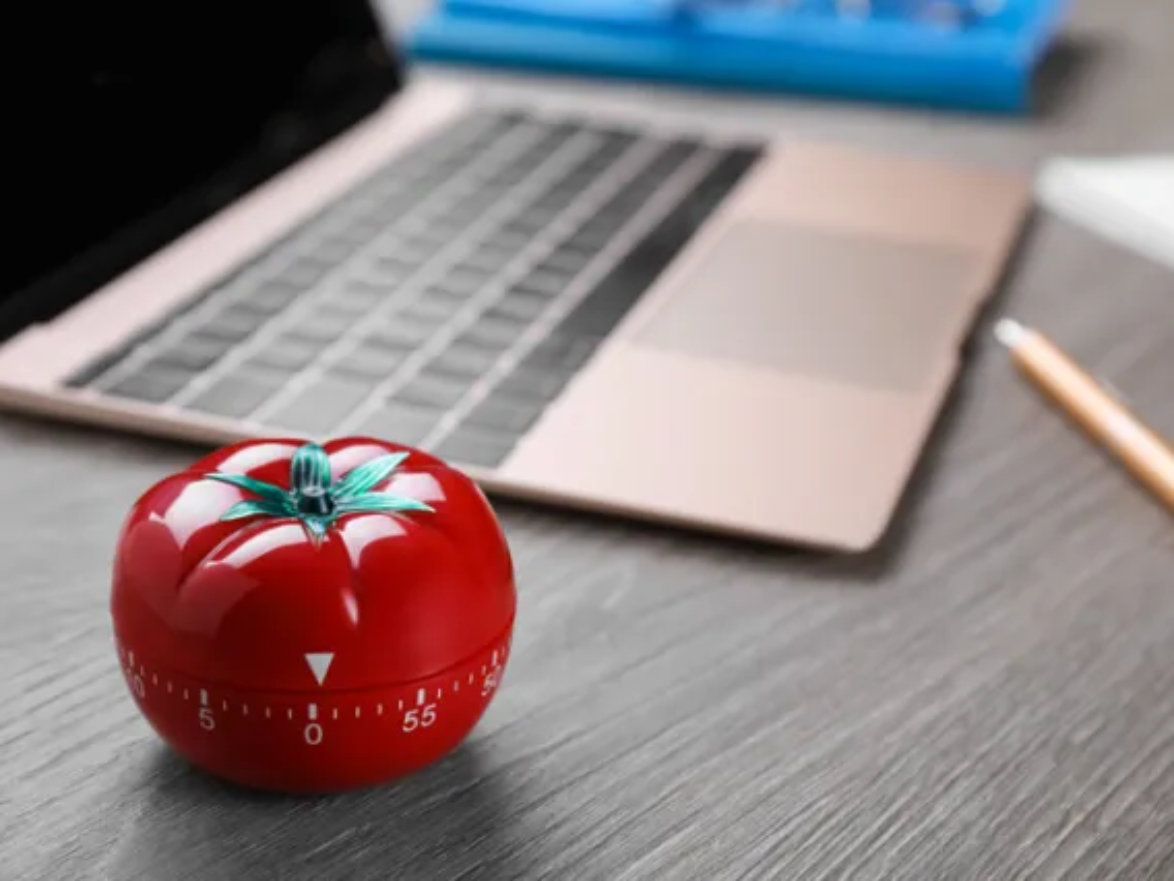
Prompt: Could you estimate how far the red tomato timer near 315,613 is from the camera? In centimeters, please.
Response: about 45.5 cm

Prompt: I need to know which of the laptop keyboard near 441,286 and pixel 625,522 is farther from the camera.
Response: the laptop keyboard near 441,286

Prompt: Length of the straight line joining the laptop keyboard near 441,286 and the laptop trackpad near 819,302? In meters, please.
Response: about 0.100 m

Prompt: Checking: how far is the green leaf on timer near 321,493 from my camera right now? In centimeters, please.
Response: about 46.7 cm

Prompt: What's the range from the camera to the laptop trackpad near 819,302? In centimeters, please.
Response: about 65.3 cm

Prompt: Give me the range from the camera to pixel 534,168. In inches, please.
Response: about 29.2 in

